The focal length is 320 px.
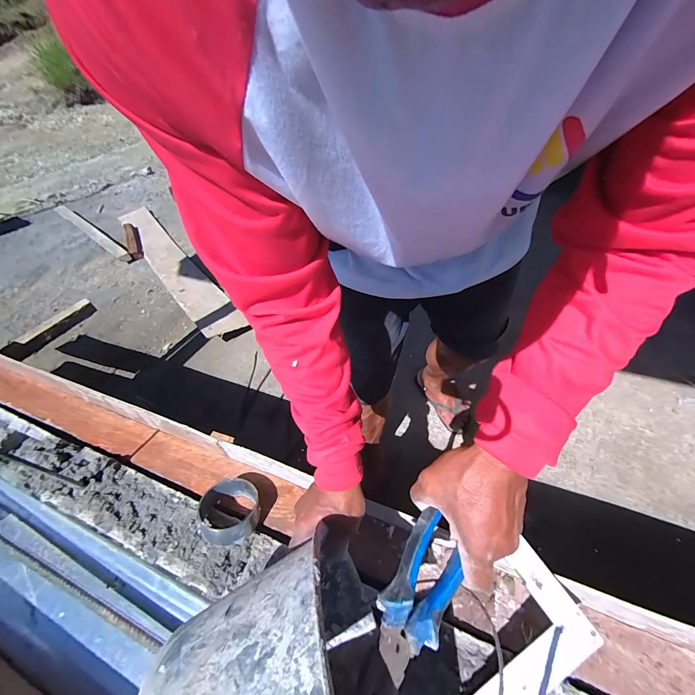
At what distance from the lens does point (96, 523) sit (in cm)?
50.5

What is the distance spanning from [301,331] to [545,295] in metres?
0.238

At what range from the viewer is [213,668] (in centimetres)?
23.6

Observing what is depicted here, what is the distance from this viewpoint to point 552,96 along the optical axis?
0.166 m

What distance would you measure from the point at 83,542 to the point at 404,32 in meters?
0.725

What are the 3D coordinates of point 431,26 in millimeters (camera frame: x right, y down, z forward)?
(38, -146, 144)

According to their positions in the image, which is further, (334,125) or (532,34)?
(334,125)

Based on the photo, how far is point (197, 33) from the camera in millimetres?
150

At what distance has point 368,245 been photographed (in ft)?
1.037

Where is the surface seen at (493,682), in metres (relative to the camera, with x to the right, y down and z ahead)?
(0.161, 0.369, 0.350)

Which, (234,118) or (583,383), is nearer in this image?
(234,118)

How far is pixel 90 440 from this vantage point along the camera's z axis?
0.626 meters

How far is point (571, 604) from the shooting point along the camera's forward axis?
0.366 meters

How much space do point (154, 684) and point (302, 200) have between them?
15.29 inches

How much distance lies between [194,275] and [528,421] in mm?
1868

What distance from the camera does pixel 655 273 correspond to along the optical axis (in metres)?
0.239

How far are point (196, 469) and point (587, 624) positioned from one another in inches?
23.34

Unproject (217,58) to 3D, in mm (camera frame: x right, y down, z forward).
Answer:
(-65, -143, 157)

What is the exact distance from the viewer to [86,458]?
0.582 metres

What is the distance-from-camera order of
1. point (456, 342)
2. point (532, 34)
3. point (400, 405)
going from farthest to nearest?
1. point (400, 405)
2. point (456, 342)
3. point (532, 34)

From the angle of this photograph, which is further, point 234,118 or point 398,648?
point 398,648

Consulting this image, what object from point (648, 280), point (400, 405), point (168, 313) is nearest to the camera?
point (648, 280)

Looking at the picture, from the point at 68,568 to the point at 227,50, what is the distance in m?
0.680
